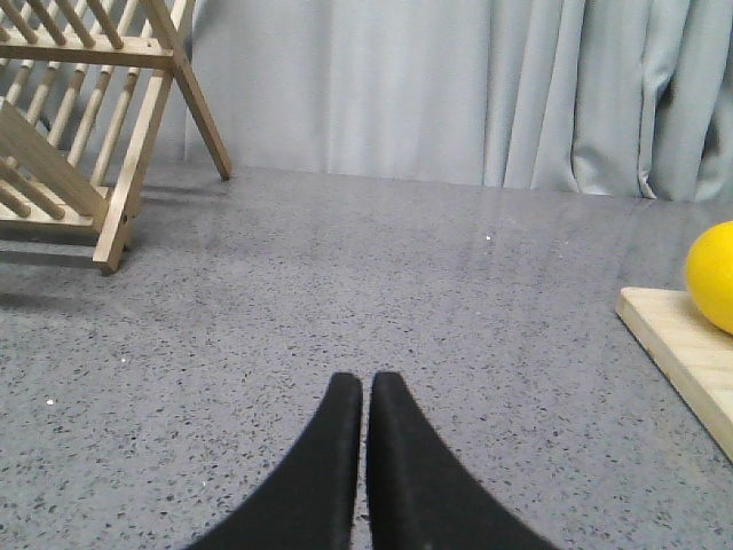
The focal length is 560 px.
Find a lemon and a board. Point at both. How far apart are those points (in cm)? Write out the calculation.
Lemon: at (711, 252), depth ~ 31.5 cm
Board: at (691, 350), depth ~ 30.7 cm
Offset in the image plane ~ 5.5 cm
Depth offset = 31.5 - 30.7 = 0.8 cm
Total distance = sqrt(offset in the image plane**2 + depth offset**2) = sqrt(5.5**2 + 0.8**2) = 5.6 cm
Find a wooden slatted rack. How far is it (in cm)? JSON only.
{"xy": [89, 34], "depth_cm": 43.5}
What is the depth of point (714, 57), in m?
0.615
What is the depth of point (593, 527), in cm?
21.3
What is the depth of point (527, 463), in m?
0.243
